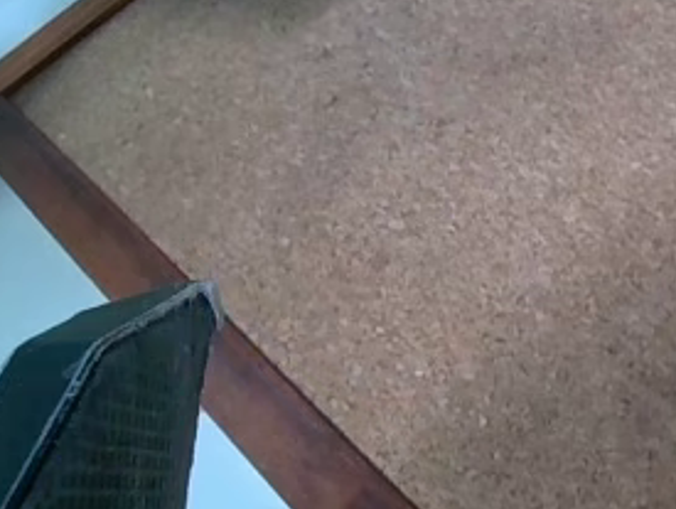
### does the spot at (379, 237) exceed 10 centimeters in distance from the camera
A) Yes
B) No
A

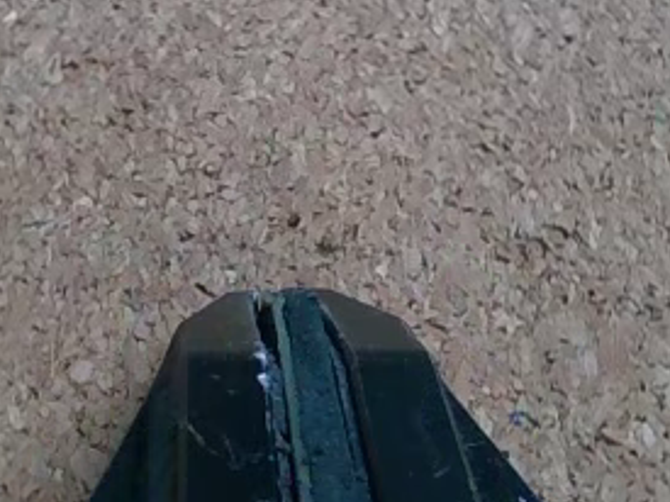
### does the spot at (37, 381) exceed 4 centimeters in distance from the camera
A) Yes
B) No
A

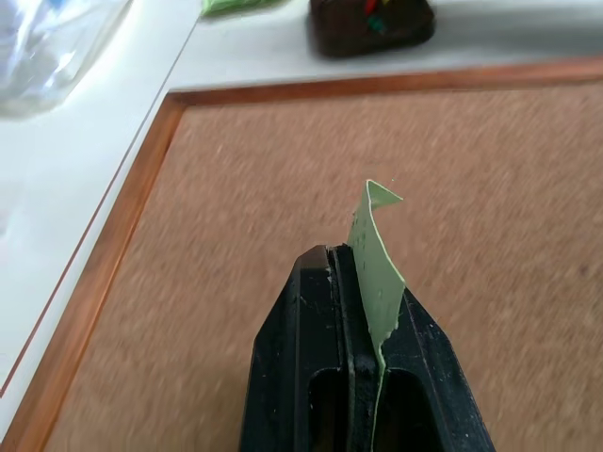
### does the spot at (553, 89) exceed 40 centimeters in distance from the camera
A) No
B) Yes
A

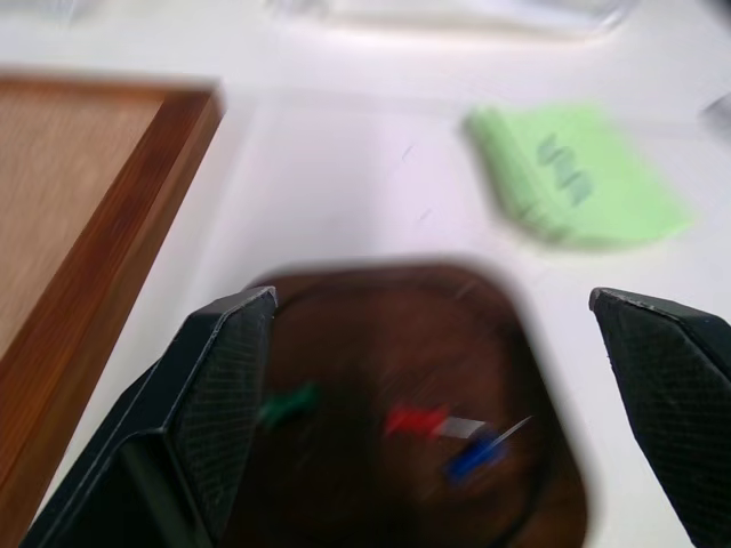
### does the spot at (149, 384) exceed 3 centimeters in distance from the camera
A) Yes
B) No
A

